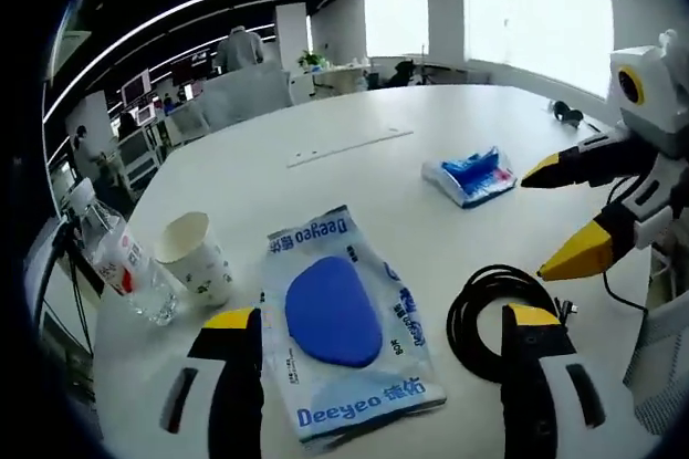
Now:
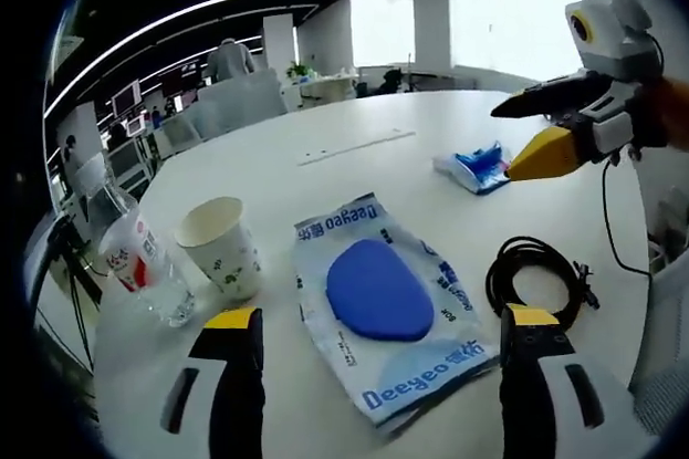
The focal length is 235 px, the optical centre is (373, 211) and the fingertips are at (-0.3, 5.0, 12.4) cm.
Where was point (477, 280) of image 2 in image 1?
[439, 310]
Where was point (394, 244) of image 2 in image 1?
[358, 264]
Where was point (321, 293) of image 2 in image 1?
[280, 309]
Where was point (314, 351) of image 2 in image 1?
[264, 364]
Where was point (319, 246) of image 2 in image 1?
[286, 259]
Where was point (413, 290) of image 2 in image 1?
[365, 316]
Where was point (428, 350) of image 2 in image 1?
[369, 379]
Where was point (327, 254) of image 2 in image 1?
[292, 270]
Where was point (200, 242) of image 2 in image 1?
[172, 259]
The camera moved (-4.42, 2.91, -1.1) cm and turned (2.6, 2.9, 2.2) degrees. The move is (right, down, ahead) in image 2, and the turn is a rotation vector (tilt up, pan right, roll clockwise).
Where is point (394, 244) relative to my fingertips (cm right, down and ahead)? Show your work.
In image 1: (358, 264)
Lens distortion: small
Corrected for the turn = (358, 264) rotated by (-2.6, -2.9, -2.2) degrees = (348, 276)
Parallax in x = 348 - 394 = -46 px
Pixels from centre = 348 - 373 = -25 px
Depth = (focal length · move right - pixels from centre · move ahead) / parallax = (235 · (-4.42) - (-25) · (-1.1)) / (-46) = (-1038.7 - 27.5) / (-46) = -1066.2 / (-46) = 23.2 cm
Right of the camera = (x - centre x) · depth / focal length = (394 - 373) · 23.2 / 235 = 2.1 cm
Down from the camera = (y - centre y) · depth / focal length = (244 - 211) · 23.2 / 235 = 3.3 cm
From the fingertips = (right, down, depth) - fingertips = (2.1, 3.3, 23.2) - (-0.3, 5.0, 12.4) = (2.4, -1.7, 10.8) cm
Between the fingers? no
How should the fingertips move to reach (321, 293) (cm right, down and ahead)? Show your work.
In image 1: (280, 309)
Lens distortion: too large to triangulate
Depth ≈ 18.6 cm
Right of the camera ≈ -4.4 cm
Down from the camera ≈ 6.9 cm
From the fingertips = (right, down, depth) - fingertips = (-4.4, 6.9, 18.6) - (-0.3, 5.0, 12.4) = (-4.1, 1.9, 6.2) cm
Between the fingers? no
